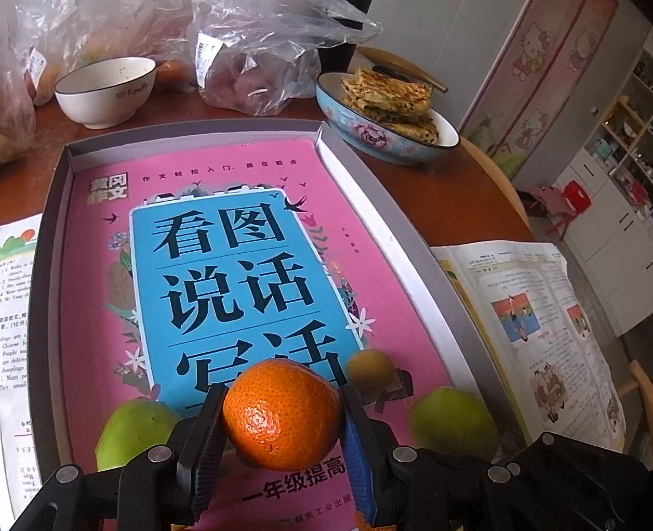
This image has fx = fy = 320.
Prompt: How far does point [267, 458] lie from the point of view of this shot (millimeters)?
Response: Around 82 millimeters

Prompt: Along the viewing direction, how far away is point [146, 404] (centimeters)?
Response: Around 10.1 centimeters

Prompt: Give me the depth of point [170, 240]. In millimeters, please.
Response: Around 184 millimeters

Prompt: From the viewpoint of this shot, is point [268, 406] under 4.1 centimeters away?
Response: No

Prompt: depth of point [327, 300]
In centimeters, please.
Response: Around 19.0 centimeters

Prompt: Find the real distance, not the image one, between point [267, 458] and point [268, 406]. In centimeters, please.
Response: Around 1.7 centimeters

